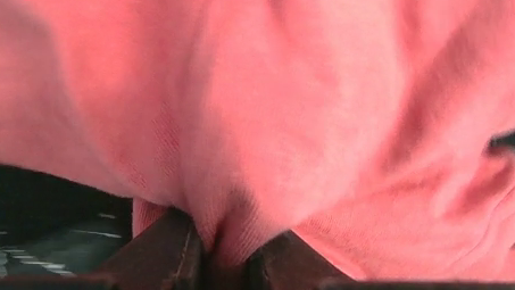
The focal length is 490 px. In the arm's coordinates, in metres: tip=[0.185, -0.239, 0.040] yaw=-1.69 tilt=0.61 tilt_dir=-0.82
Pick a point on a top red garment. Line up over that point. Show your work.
Top red garment: at (230, 36)
Going straight down, the gripper lands at: (193, 153)
Offset right in the image: about -0.005 m (measured parallel to the ground, though from here the point appears right of the landing spot)
Offset up in the image: about 0.052 m
Image right, in the arm's axes = (cos(yaw), sin(yaw)) = (cos(-1.69), sin(-1.69)) = (-0.119, -0.993)
Image up, in the arm's axes = (-sin(yaw), cos(yaw)) = (0.993, -0.119)
Move = offset right * image right + offset up * image up = -0.005 * (-0.119, -0.993) + 0.052 * (0.993, -0.119) = (0.052, -0.001) m
Goal = tip + move = (0.185, -0.239) + (0.052, -0.001) = (0.237, -0.240) m
Length of the move = sqrt(0.052^2 + (-0.001)^2) = 0.052 m
Lined up to begin with (within 0.02 m)? 0.052 >= 0.02, so no
